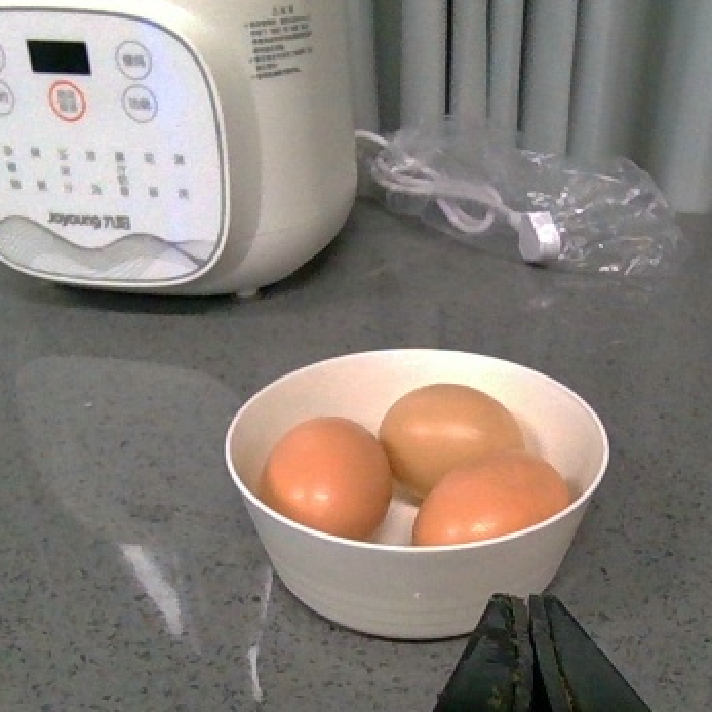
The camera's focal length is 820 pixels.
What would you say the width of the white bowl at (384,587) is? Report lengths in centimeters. around 10.7 centimeters
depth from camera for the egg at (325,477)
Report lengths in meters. around 0.250 meters
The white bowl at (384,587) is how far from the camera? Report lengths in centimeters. around 22.0 centimeters
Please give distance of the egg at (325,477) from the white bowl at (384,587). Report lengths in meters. around 0.046 meters
